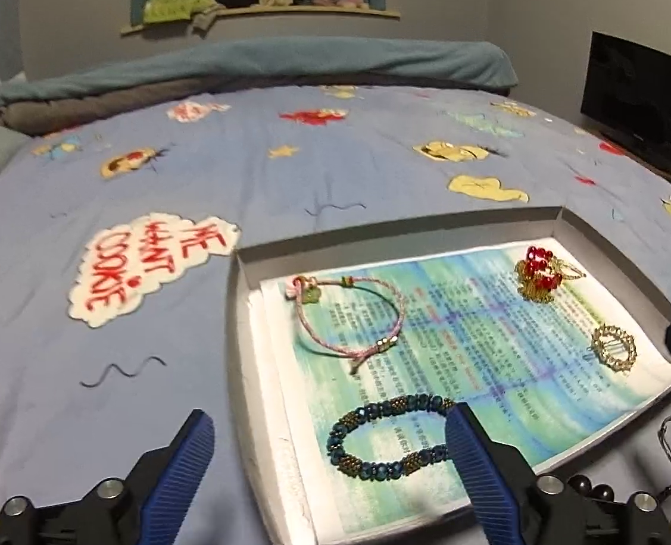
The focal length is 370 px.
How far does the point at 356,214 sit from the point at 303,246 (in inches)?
3.99

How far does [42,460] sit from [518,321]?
313 mm

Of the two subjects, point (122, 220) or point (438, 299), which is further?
point (122, 220)

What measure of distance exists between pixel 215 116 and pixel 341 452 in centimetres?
70.8

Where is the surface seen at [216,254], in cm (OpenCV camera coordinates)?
(-9.6, -1.6, 28.7)

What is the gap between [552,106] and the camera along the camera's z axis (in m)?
1.59

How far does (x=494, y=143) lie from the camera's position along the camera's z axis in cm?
56.8

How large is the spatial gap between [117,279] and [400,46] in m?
1.10

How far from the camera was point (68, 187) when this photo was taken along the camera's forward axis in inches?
17.04

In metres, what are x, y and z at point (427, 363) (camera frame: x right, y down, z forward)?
(0.053, 0.051, 0.200)

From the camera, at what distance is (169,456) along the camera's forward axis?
0.256 feet

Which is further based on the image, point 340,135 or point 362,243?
point 340,135

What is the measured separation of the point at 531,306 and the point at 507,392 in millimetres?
86

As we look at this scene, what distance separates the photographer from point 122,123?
69.5cm

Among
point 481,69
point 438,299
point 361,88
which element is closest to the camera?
point 438,299

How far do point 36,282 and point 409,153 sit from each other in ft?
1.55

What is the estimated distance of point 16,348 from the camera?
19.4 cm

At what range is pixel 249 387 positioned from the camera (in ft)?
0.57

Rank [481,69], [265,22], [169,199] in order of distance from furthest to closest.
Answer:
[265,22], [481,69], [169,199]

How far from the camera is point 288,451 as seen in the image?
159 mm

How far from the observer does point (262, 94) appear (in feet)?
2.83

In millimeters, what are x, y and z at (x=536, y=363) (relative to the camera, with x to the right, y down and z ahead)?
(125, 53, 198)

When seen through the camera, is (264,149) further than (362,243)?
Yes
